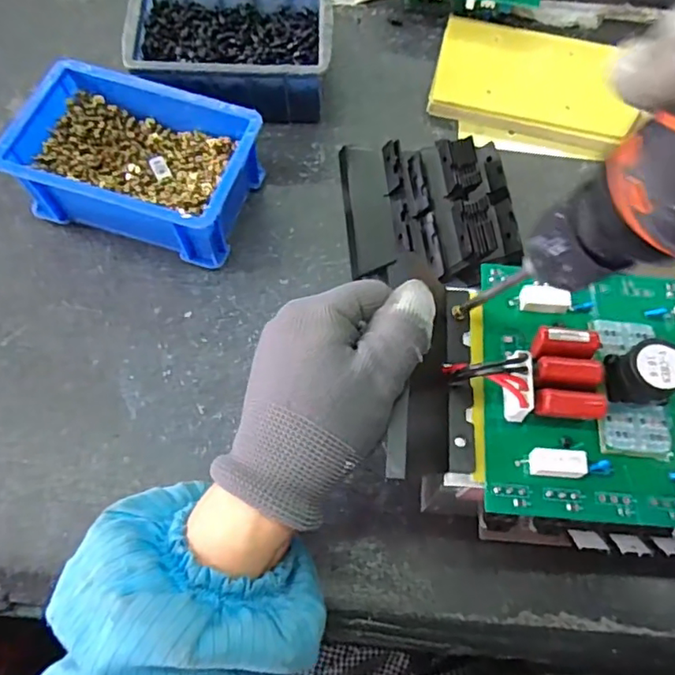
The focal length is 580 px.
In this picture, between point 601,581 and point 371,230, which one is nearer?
point 601,581

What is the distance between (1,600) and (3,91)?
0.389 m

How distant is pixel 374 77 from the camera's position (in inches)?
19.75

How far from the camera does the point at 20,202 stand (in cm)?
43.3

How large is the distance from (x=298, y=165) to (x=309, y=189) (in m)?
0.025

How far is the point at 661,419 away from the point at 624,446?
0.078 ft

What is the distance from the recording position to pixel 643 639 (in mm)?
309

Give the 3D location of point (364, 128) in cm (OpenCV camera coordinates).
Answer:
(2.2, -16.9, 47.3)

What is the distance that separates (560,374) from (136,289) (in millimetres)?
285

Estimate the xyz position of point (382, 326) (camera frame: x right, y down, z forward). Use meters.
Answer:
(0.019, -0.005, 0.248)

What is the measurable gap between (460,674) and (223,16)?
53.0cm

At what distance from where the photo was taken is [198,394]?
0.368 m

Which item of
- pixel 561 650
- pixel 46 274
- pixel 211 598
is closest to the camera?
pixel 211 598

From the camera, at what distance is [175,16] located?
17.99 inches

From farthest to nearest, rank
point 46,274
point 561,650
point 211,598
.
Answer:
point 46,274 > point 561,650 > point 211,598

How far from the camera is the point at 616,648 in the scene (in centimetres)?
30.8

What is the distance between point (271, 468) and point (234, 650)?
6.8cm

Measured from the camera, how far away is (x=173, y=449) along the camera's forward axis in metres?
0.353

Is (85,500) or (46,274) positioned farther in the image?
(46,274)

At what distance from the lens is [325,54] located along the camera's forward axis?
16.88 inches

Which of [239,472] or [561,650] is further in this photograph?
[561,650]

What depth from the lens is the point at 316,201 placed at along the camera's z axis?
437mm

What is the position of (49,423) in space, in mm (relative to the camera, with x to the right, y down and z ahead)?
(-176, 53, 361)
